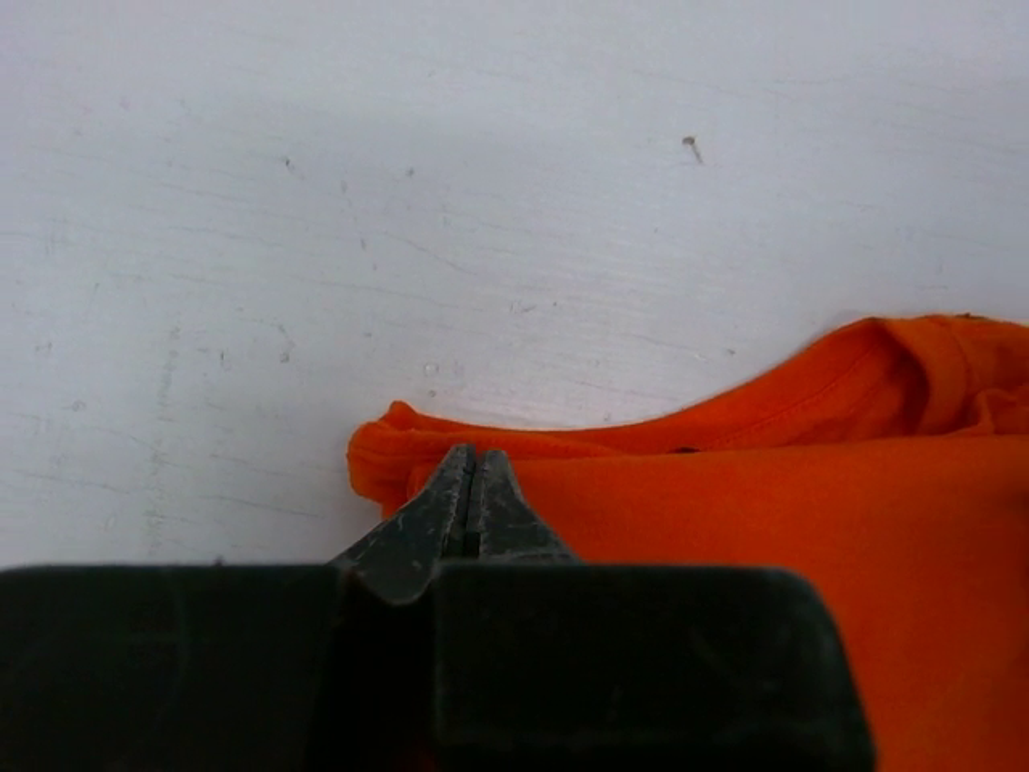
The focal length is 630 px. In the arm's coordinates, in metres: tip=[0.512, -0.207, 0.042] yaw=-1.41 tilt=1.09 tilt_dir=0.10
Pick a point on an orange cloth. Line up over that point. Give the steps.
Orange cloth: pixel (865, 470)
Where the gripper would land: (473, 472)
Error right in the image: about 0.104 m
Error up in the image: about -0.001 m
Image right, in the arm's axes = (cos(yaw), sin(yaw)) = (cos(-1.41), sin(-1.41)) = (0.160, -0.987)
Image up, in the arm's axes = (-sin(yaw), cos(yaw)) = (0.987, 0.160)
Move = error right * image right + error up * image up = 0.104 * (0.160, -0.987) + (-0.001) * (0.987, 0.160) = (0.016, -0.103) m
New position = tip + move = (0.512, -0.207) + (0.016, -0.103) = (0.528, -0.310) m
Distance to move = sqrt(0.016^2 + (-0.103)^2) = 0.104 m
Lined up before moving (within 0.02 m)? 0.104 >= 0.02, so no
